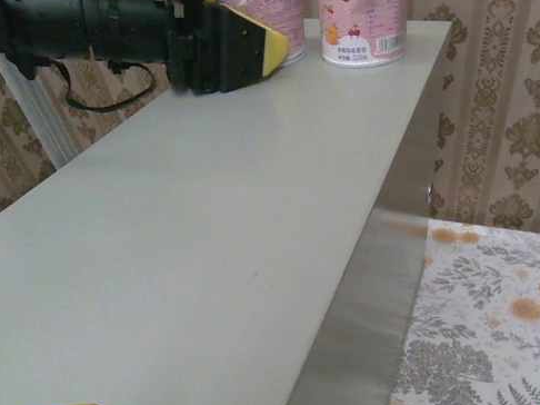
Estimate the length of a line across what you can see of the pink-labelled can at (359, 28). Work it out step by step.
True size: about 6.9 cm
Edges: (321, 28), (406, 28)
Size in the image = 406 - 321 = 85 px
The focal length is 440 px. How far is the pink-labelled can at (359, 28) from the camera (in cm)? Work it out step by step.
Distance from the camera = focal length * true size / size in the image = 440 * 6.9 / 85 = 35.7 cm
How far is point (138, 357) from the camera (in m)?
0.17
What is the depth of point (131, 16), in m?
0.30
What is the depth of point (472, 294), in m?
0.62
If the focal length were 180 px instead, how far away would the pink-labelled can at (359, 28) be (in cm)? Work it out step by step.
Distance from the camera = focal length * true size / size in the image = 180 * 6.9 / 85 = 14.6 cm
